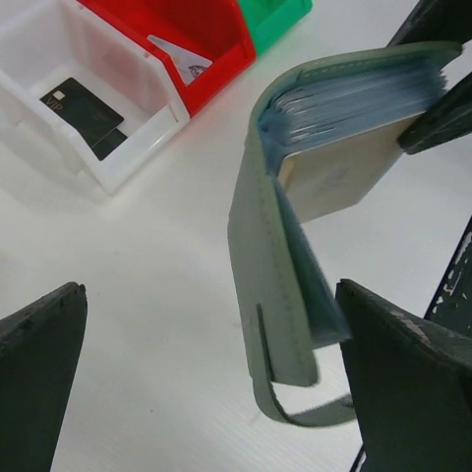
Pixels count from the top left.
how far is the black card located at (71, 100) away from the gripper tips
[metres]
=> I estimate 0.393 m.
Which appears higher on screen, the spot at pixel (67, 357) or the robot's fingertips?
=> In the photo, the robot's fingertips appear higher than the spot at pixel (67, 357).
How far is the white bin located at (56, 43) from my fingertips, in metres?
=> That's about 0.425 m.
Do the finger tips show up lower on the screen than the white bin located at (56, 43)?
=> Yes.
